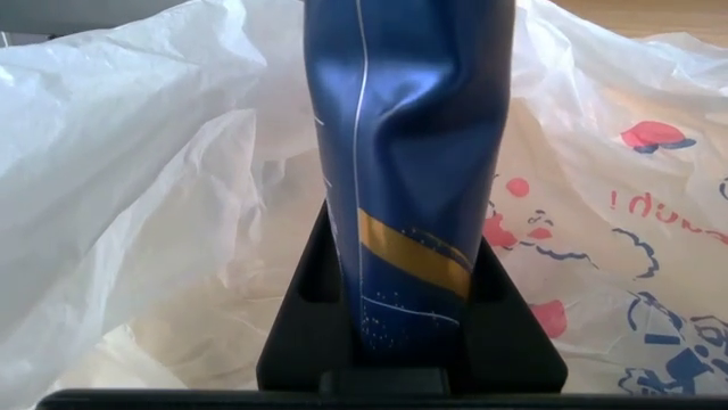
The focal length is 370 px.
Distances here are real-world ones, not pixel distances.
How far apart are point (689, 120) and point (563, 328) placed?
125mm

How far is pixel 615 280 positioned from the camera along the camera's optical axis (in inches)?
8.04

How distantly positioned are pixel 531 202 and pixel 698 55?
0.404ft

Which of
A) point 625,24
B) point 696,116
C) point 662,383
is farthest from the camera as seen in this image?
point 625,24

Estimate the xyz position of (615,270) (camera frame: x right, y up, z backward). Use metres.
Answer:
(0.145, -0.036, -0.211)

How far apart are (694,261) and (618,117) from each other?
83 millimetres

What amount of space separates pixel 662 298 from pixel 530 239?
0.245 feet

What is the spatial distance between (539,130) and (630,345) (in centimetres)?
12.2

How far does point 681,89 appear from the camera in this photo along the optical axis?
0.182 meters

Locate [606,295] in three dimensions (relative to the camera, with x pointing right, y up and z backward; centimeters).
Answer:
(12.9, -4.7, -19.5)

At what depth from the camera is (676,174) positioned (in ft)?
0.651

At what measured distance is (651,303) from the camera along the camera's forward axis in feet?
0.612

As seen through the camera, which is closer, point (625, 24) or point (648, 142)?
point (648, 142)

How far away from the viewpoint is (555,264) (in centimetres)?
22.2

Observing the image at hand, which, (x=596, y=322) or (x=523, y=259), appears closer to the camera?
(x=596, y=322)

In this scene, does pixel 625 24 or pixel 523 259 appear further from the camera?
pixel 625 24

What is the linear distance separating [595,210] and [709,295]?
0.073 metres

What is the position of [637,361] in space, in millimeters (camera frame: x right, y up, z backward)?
(120, -68, -161)

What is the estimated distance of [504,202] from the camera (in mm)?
277

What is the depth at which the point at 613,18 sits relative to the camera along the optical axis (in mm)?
325

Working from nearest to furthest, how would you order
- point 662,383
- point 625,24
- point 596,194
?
point 662,383
point 596,194
point 625,24

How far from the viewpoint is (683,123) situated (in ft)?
0.629

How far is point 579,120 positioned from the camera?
0.210 meters
